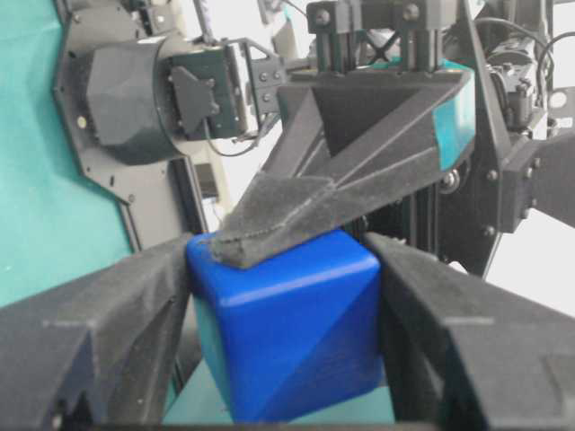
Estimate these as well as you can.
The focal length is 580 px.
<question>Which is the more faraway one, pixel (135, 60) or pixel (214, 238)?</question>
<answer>Pixel (135, 60) is further.</answer>
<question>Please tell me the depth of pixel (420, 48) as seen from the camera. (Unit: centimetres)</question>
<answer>Pixel (420, 48) sits about 18.2 cm away.</answer>
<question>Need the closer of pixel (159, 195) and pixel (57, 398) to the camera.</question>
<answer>It looks like pixel (57, 398) is nearer.</answer>
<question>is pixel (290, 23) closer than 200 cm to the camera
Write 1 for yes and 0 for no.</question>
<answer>1</answer>
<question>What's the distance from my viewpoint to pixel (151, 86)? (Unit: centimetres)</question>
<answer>Approximately 52.6 cm.</answer>
